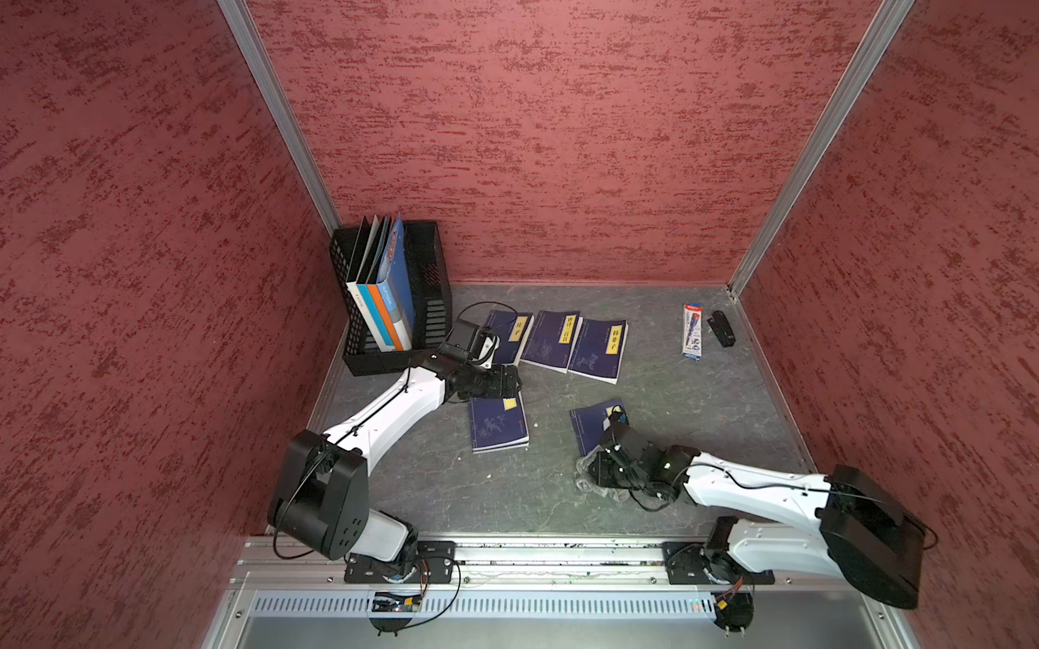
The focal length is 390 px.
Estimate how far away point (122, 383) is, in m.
0.537
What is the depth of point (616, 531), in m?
0.796
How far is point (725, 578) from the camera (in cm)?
66.2
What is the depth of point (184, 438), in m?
0.635
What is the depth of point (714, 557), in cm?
66.7
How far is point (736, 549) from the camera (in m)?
0.624
